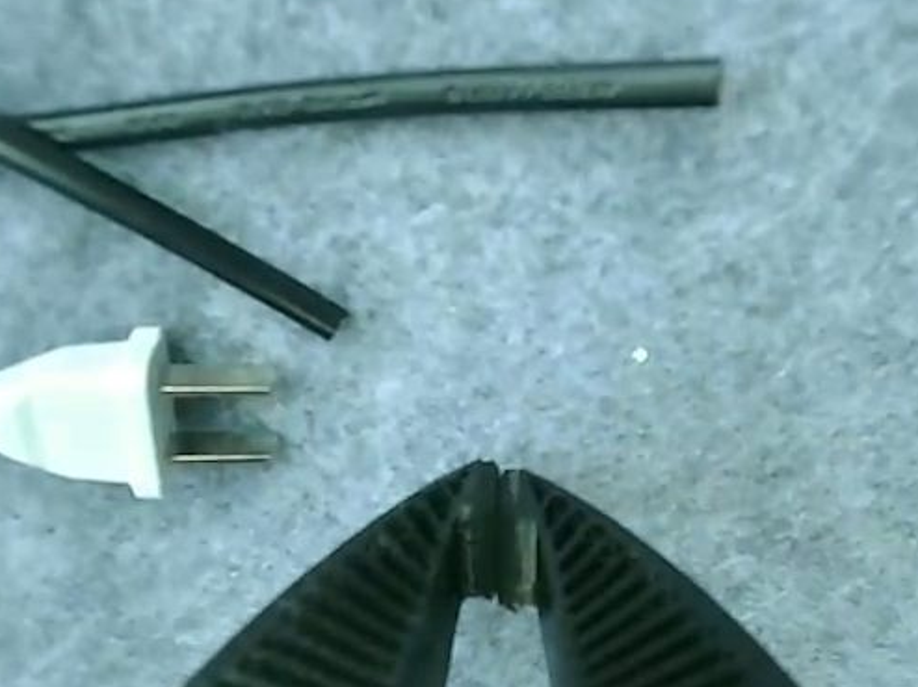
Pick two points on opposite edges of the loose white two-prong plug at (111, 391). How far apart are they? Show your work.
Actual size ≈ 2.0 cm
Edge pixels: (111, 342), (111, 481)
Apparent size = 481 - 342 = 139 px
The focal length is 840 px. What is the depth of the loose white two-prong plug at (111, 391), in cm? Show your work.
Distance from the camera = focal length * actual size / apparent size = 840 * 2.0 / 139 = 12.1 cm
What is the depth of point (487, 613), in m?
0.14
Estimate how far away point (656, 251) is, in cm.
11.2
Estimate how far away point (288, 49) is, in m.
0.10
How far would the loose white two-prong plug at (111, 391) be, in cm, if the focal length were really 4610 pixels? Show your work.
Distance from the camera = focal length * actual size / apparent size = 4610 * 2.0 / 139 = 66.3 cm
